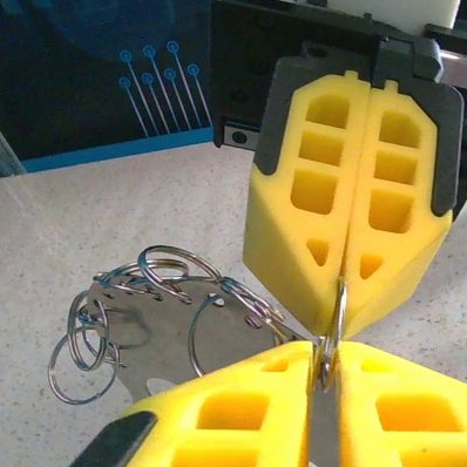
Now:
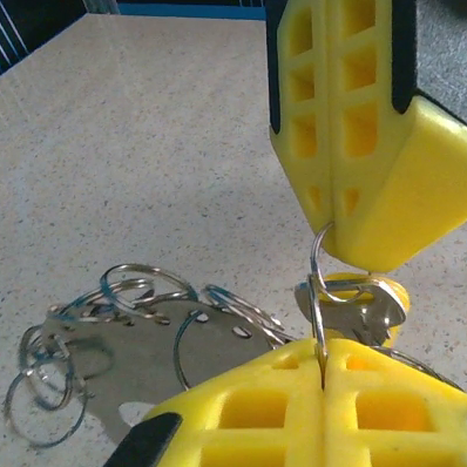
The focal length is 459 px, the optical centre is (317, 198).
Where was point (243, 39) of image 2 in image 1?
[157, 172]
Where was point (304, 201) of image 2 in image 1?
moved
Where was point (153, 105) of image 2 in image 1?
[76, 264]
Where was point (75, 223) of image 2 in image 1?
[9, 427]
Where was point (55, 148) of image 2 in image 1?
out of view
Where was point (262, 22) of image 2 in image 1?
[171, 151]
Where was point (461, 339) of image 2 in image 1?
hidden
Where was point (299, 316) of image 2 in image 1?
hidden
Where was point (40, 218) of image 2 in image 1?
out of view
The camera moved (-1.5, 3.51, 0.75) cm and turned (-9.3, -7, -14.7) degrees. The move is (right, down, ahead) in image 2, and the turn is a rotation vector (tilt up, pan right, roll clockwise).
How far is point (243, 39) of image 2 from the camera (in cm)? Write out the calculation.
In image 1: (157, 172)
Lens distortion: small
Corrected for the turn = (157, 172) rotated by (9.3, 7, 14.7) degrees = (235, 66)
Disparity in y = 66 - 39 = 27 px
Pixels from centre = 66 - 198 = -132 px
Depth = (focal length · move down - pixels from centre · move ahead) / disparity = (459 · 3.51 - (-132) · 0.75) / 27 = (1611.09 - (-99)) / 27 = 1710.09 / 27 = 63.3 cm
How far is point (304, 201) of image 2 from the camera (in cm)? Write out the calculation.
In image 1: it moved, so can't triangulate
Estimated depth ≈ 10.5 cm
